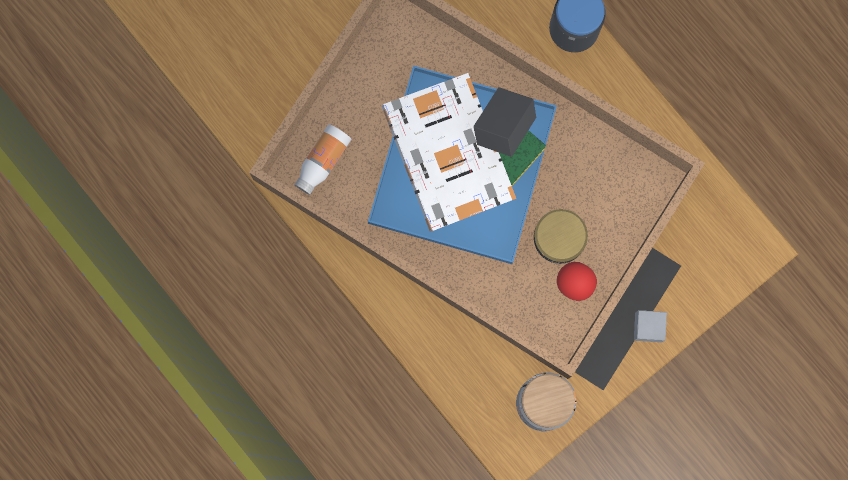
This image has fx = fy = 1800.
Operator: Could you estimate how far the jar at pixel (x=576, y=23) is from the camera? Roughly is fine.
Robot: 2.8 m.
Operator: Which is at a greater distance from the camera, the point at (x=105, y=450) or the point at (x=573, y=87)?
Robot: The point at (x=105, y=450).
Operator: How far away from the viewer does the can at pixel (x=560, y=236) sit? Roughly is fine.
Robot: 2.9 m.
